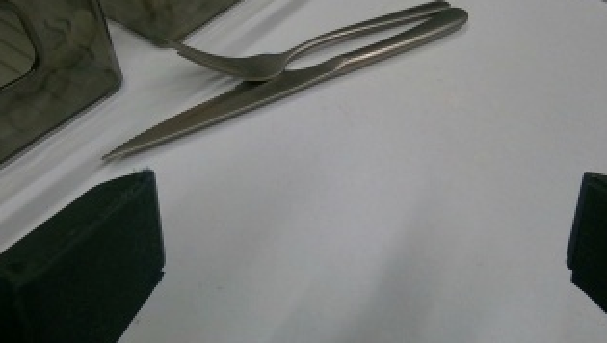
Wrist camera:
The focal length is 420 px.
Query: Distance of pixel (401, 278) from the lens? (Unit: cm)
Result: 16.3cm.
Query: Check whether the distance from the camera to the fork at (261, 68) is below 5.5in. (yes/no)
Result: No.
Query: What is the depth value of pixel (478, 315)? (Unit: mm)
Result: I'd estimate 156mm.
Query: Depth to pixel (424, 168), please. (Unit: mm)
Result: The depth is 196mm.
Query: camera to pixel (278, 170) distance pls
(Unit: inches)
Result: That's 7.4in.
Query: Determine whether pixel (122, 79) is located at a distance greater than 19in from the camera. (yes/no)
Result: No.
